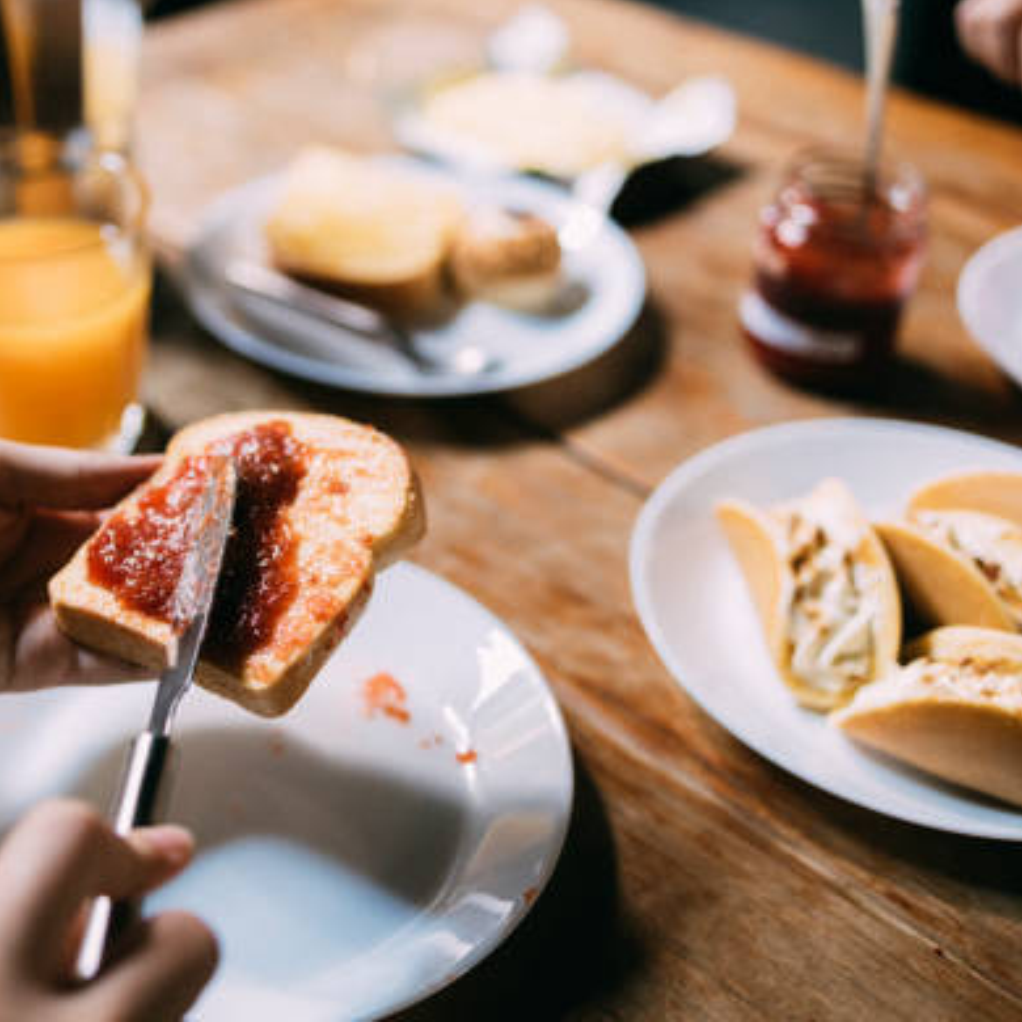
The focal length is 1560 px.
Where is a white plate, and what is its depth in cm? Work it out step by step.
Pixel: (467, 326)
Endpoints: (189, 300), (640, 310)
Apparent size = √((640 − 189)² + (310 − 300)²) = 451 px
Actual size ≈ 19.3 cm
Depth = focal length × actual size / apparent size = 1560 × 19.3 / 451 = 66.8 cm
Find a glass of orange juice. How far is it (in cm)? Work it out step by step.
Pixel: (37, 292)
Endpoints: (3, 148), (77, 446)
Apparent size = √((77 − 3)² + (446 − 148)²) = 307 px
Actual size ≈ 11.6 cm
Depth = focal length × actual size / apparent size = 1560 × 11.6 / 307 = 58.9 cm
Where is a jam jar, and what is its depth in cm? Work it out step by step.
Pixel: (834, 271)
Endpoints: (803, 383), (858, 158)
Apparent size = √((858 − 803)² + (383 − 158)²) = 232 px
Actual size ≈ 9.2 cm
Depth = focal length × actual size / apparent size = 1560 × 9.2 / 232 = 61.9 cm
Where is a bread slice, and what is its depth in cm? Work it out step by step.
Pixel: (268, 554)
Endpoints: (82, 643), (410, 467)
Apparent size = √((410 − 82)² + (643 − 467)²) = 372 px
Actual size ≈ 11.5 cm
Depth = focal length × actual size / apparent size = 1560 × 11.5 / 372 = 48.2 cm
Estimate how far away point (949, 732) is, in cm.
46.1
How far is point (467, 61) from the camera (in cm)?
85.8
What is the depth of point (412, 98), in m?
0.826
